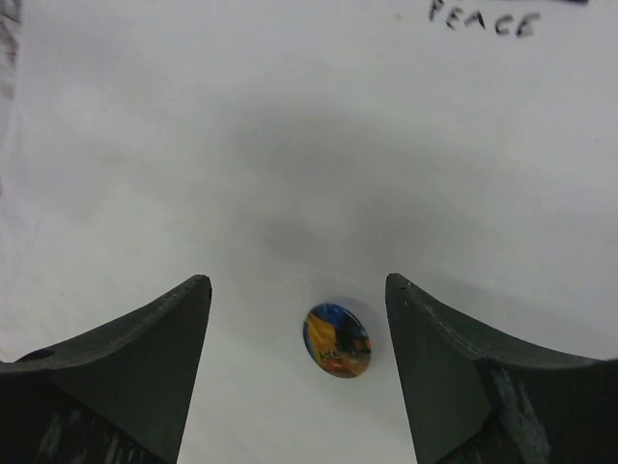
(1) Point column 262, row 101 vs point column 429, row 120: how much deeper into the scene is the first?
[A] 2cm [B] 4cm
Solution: B
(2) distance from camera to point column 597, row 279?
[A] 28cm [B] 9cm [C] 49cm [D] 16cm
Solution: D
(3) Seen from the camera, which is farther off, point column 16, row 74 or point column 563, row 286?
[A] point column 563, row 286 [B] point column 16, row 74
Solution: B
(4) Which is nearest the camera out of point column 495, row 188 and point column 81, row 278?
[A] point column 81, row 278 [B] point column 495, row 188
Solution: B
